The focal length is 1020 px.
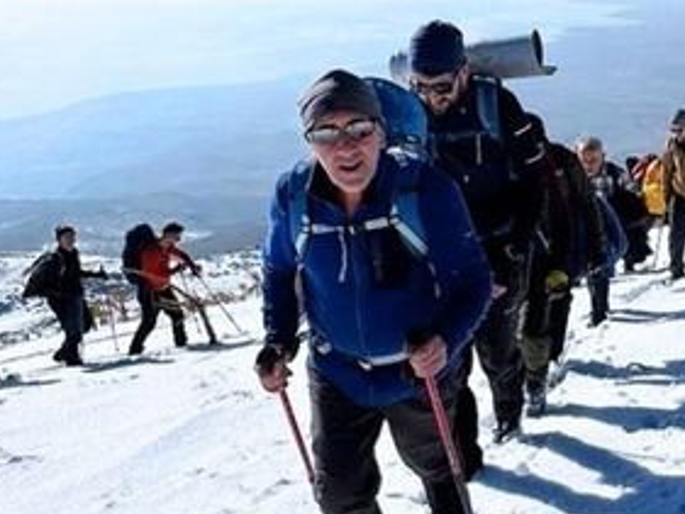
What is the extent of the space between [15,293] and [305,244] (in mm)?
84104

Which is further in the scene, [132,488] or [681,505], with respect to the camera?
[132,488]

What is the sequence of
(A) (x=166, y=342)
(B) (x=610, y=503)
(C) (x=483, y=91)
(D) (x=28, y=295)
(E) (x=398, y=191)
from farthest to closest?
(A) (x=166, y=342)
(D) (x=28, y=295)
(C) (x=483, y=91)
(B) (x=610, y=503)
(E) (x=398, y=191)

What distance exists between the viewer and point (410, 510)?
505 cm

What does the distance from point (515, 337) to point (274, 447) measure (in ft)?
7.22

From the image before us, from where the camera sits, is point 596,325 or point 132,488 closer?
point 132,488

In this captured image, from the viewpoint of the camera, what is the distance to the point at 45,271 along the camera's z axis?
15.4m

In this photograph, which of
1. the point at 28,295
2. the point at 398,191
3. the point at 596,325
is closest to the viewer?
the point at 398,191

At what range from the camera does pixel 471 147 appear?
5334 millimetres

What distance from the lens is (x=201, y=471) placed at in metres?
6.94

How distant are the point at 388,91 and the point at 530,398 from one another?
2693 millimetres

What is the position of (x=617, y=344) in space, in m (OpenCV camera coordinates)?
(2.18, 0.70, 7.88)

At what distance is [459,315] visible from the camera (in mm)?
3773

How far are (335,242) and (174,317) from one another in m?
12.5

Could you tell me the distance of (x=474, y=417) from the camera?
17.2 ft

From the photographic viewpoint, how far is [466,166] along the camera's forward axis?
17.5 feet

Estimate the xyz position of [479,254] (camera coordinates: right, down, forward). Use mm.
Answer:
(521, -9, 3860)

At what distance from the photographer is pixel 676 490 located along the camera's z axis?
4.40 metres

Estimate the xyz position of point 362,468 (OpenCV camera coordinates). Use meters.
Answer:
(0.08, 0.83, 4.02)

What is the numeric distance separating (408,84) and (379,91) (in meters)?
1.01

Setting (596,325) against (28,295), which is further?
(28,295)

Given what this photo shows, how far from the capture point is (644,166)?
56.9ft

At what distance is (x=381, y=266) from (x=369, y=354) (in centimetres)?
34
